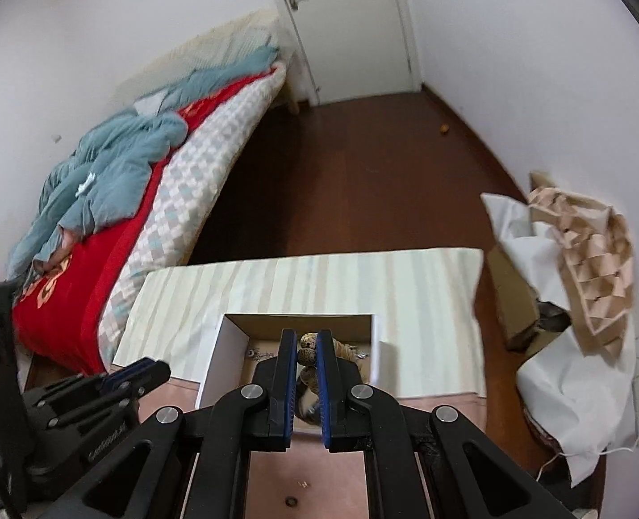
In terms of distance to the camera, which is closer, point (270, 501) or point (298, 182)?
point (270, 501)

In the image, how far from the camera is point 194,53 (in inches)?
58.85

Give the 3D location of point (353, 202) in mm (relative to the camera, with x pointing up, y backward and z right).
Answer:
(243, -1154, 146)

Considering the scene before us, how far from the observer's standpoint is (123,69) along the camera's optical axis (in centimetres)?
149.9

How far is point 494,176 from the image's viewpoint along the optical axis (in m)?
1.069

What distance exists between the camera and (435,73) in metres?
1.459

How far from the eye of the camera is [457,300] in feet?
1.058

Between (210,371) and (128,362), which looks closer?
(210,371)

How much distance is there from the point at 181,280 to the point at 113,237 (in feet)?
0.912

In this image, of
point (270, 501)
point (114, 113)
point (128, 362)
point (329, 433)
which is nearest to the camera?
point (329, 433)

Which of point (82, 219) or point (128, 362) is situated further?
point (82, 219)

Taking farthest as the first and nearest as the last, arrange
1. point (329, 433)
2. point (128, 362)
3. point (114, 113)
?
1. point (114, 113)
2. point (128, 362)
3. point (329, 433)

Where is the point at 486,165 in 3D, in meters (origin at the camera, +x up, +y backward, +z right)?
(0.468, -1.128, 0.832)

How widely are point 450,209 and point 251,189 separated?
3.205ft

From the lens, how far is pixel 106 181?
0.609m

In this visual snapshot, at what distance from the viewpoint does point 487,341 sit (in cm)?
66.4

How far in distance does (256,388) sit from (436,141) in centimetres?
157.7

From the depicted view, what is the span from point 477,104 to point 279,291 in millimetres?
1354

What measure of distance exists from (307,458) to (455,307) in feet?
0.827

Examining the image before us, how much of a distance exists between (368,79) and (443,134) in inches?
35.29

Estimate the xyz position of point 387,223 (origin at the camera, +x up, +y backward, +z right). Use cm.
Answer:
(13.7, -103.4, 26.2)

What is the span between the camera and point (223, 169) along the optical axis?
75.6 centimetres

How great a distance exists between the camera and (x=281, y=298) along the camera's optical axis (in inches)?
15.21
